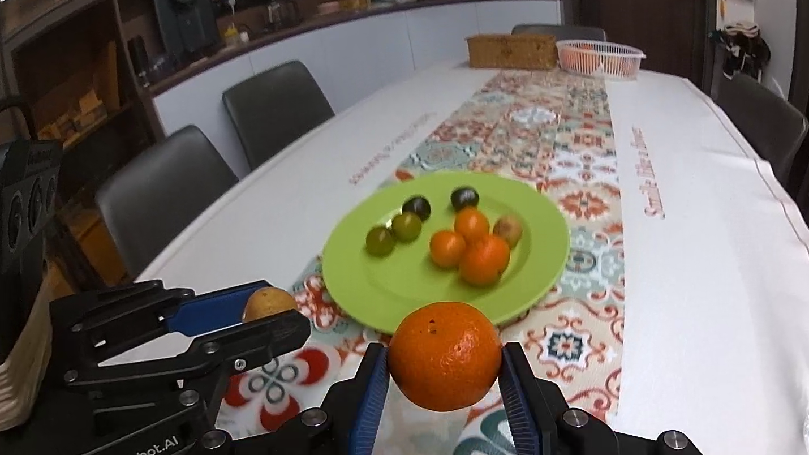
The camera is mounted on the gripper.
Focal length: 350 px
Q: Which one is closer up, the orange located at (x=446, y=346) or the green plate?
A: the orange
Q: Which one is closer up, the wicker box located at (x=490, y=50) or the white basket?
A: the white basket
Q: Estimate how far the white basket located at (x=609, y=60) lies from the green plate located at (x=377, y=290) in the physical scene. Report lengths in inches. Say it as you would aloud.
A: thirty-five inches
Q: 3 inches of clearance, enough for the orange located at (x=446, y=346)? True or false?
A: true
